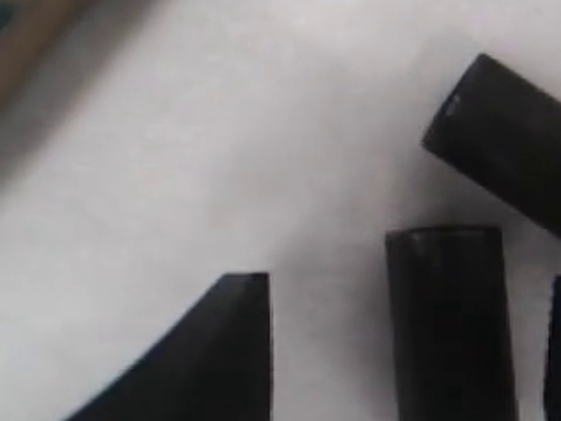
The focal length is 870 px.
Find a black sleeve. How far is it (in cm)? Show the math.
Location: (453, 349)
Endpoints: (392, 356), (511, 346)
Size in the image = √((511 − 392)² + (356 − 346)²) = 119 px
Real size ≈ 1.7 cm
Depth = focal length × real size ÷ size in the image = 870 × 1.7 ÷ 119 = 12.4 cm
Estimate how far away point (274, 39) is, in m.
0.136
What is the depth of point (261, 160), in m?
0.135
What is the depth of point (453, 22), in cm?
13.9
